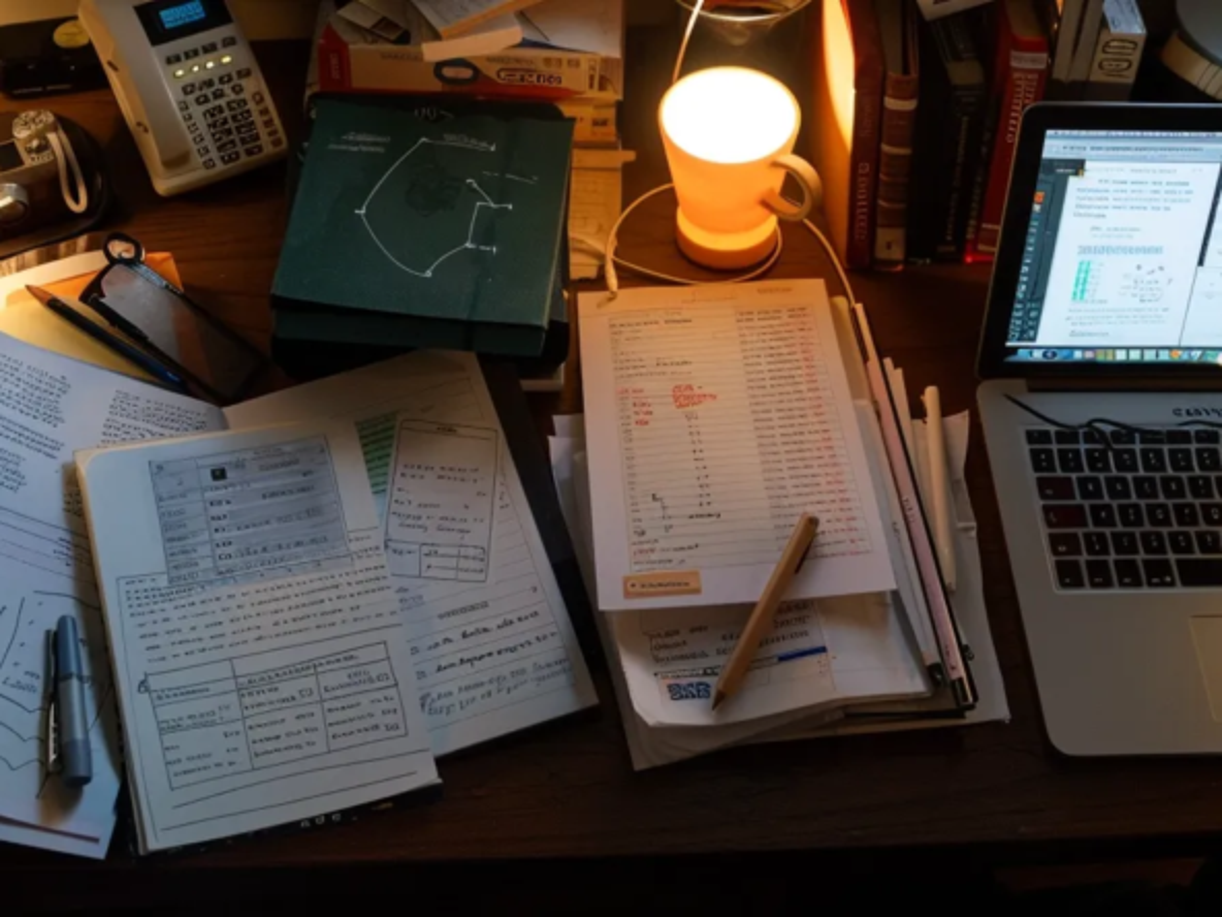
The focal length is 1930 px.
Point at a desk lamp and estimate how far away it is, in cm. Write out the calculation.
Pixel: (733, 164)
Edge pixels: (727, 67), (740, 267)
Size in the image = √((740 - 727)² + (267 - 67)²) = 200 px
Real size ≈ 12.4 cm
Distance from the camera = focal length × real size / size in the image = 1930 × 12.4 / 200 = 119.7 cm
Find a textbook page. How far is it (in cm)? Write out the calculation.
Pixel: (252, 633)
Edge pixels: (215, 434), (290, 818)
Size in the image = √((290 - 215)² + (818 - 434)²) = 391 px
Real size ≈ 20.8 cm
Distance from the camera = focal length × real size / size in the image = 1930 × 20.8 / 391 = 102.7 cm
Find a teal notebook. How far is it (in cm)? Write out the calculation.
Pixel: (428, 228)
Edge pixels: (285, 234), (564, 222)
Size in the image = √((564 - 285)² + (234 - 222)²) = 279 px
Real size ≈ 16.0 cm
Distance from the camera = focal length × real size / size in the image = 1930 × 16.0 / 279 = 110.7 cm
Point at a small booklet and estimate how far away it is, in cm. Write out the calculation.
Pixel: (725, 447)
Edge pixels: (667, 290), (791, 595)
Size in the image = √((791 - 667)² + (595 - 290)²) = 329 px
Real size ≈ 18.9 cm
Distance from the camera = focal length × real size / size in the image = 1930 × 18.9 / 329 = 110.9 cm
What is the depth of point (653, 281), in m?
1.207
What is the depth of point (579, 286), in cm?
120.0
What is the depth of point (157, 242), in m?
1.214
